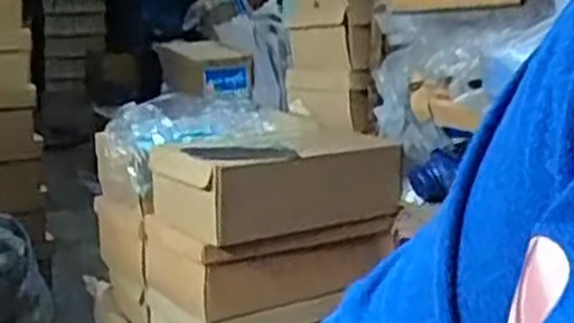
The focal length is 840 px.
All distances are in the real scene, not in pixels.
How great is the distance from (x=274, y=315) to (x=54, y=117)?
189.4 centimetres

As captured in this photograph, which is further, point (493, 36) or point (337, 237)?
point (337, 237)

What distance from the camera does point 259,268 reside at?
1.094 metres

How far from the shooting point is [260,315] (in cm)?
110.7

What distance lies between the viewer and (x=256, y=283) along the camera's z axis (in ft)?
3.595

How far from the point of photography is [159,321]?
3.913 ft

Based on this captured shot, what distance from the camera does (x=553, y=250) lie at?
0.209 m

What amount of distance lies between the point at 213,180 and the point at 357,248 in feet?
0.892

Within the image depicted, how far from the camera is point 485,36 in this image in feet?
3.320

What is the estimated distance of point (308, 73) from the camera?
131.2cm

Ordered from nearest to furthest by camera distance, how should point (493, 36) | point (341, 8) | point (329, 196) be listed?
point (493, 36), point (329, 196), point (341, 8)

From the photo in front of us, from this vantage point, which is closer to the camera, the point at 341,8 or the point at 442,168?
the point at 442,168

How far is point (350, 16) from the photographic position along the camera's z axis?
1.298 metres

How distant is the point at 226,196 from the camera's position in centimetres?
103.0

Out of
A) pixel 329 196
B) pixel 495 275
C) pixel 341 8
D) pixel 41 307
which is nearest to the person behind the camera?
pixel 495 275

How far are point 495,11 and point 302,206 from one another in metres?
0.345

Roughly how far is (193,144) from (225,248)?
16.3 cm

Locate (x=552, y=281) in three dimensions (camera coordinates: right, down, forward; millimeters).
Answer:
(63, 28, 203)

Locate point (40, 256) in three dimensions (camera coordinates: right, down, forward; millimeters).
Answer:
(-533, 206, 1836)

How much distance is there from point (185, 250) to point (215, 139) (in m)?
0.169

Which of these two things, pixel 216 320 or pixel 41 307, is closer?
pixel 216 320

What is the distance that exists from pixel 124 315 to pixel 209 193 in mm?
373

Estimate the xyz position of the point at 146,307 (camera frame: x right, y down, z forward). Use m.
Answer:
(-0.203, 0.211, 1.225)
